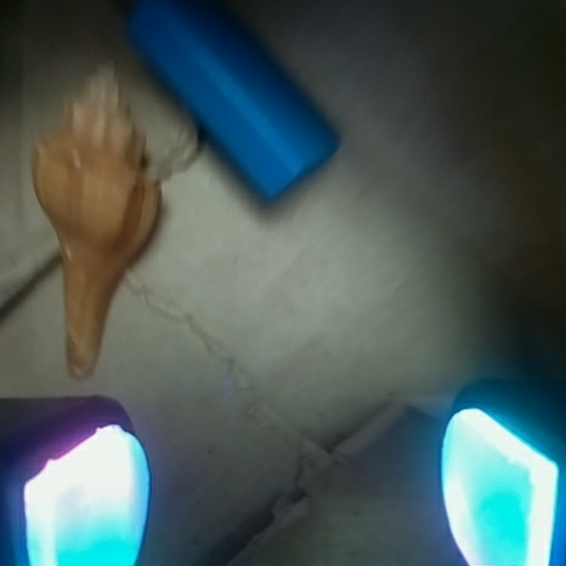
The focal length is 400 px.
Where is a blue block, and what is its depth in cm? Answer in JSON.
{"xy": [249, 107], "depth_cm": 10.2}
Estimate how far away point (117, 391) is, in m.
0.12
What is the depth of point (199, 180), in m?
0.13
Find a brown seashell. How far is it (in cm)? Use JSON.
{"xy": [98, 196], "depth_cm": 9.9}
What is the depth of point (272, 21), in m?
0.11
